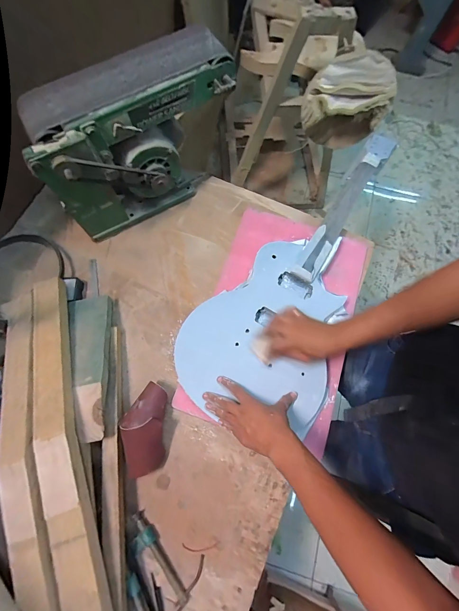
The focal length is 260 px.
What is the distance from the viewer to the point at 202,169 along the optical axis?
1.584m

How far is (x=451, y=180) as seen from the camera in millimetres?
1633

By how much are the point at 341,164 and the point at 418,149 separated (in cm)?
56.3

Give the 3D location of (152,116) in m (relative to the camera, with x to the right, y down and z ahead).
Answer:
(-0.150, -0.372, 0.519)

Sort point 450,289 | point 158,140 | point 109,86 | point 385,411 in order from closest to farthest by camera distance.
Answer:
point 450,289 < point 385,411 < point 109,86 < point 158,140

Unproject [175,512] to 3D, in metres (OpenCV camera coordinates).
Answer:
(-0.106, 0.405, 0.517)

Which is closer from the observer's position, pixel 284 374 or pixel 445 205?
pixel 284 374

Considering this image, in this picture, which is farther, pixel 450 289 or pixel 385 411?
pixel 385 411

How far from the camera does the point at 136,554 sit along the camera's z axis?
1.604ft

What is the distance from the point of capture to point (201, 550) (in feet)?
1.638

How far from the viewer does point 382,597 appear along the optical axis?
24.6 cm

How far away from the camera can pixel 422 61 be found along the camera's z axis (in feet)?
5.880

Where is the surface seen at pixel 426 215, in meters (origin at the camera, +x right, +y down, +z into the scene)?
(1.164, -0.532, 1.564)

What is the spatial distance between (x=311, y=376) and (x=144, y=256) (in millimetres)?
498

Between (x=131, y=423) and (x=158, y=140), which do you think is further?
(x=158, y=140)

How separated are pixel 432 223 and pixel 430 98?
0.964 meters

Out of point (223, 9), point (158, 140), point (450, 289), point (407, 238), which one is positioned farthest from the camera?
point (223, 9)

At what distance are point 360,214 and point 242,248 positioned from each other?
1127 mm

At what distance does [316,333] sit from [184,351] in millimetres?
268

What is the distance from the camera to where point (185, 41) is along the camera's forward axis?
0.505 m

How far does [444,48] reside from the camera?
5.897ft

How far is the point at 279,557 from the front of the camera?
41.67 inches

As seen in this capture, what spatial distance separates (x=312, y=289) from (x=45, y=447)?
0.599 meters
